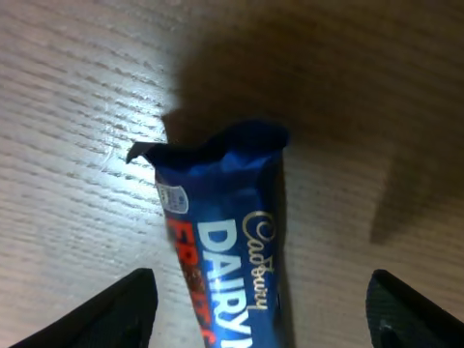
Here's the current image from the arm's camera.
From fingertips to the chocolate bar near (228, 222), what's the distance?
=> 31 millimeters
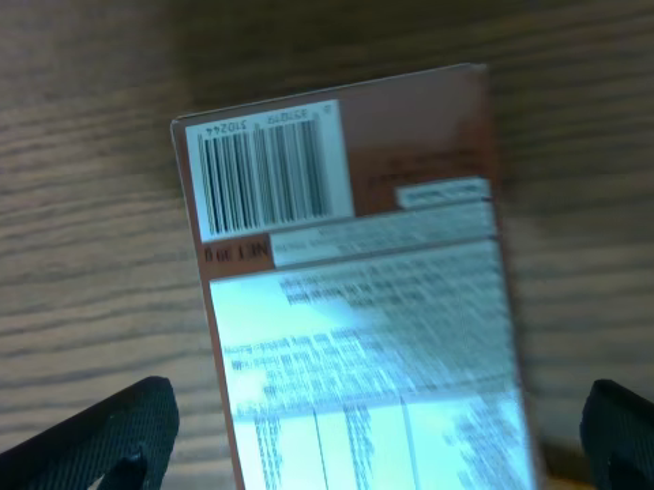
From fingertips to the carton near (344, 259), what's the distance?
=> 32 millimeters
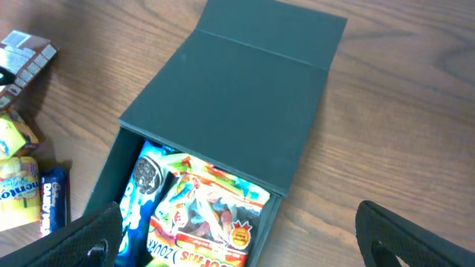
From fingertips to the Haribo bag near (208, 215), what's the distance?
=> 214 millimeters
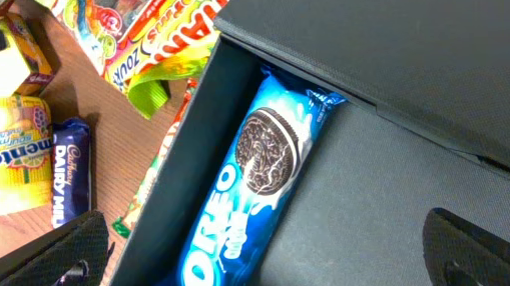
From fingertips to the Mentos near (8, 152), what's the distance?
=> 253 millimeters
